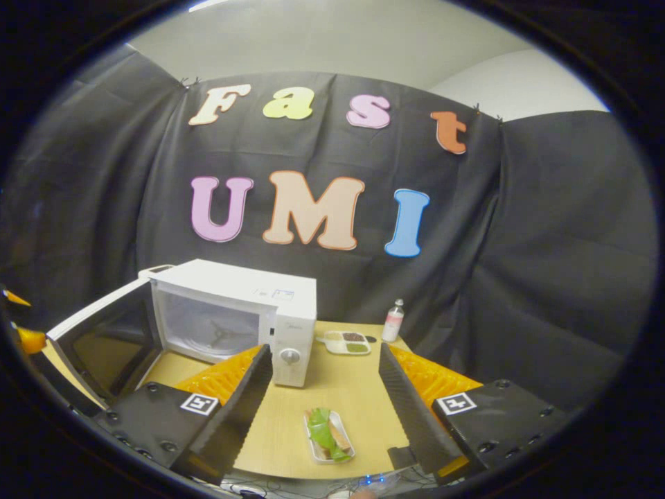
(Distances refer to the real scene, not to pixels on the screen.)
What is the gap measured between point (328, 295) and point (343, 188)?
50.4 cm

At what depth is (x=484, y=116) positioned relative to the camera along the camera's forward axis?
851 millimetres

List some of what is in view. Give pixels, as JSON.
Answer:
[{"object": "sandwich tray", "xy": [327, 436]}]

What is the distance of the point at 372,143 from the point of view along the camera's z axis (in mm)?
863

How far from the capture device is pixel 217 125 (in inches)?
31.31

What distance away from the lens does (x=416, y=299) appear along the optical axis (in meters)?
0.946

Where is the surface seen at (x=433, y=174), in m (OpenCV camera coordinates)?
(0.460, -0.387, 0.897)

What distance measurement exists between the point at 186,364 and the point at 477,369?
1.165 m

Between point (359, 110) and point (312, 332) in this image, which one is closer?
point (312, 332)

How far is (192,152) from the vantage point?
79.9 centimetres

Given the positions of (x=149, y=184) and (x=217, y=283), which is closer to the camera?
(x=217, y=283)

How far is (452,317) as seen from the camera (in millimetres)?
985

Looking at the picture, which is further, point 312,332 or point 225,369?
point 312,332

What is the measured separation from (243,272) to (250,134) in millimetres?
682

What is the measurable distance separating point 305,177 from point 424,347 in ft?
3.576

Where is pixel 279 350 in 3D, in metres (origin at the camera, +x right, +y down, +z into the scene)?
(-0.117, 0.252, 0.439)

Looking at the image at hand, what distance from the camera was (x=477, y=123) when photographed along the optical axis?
0.860 meters

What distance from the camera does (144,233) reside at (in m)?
0.812
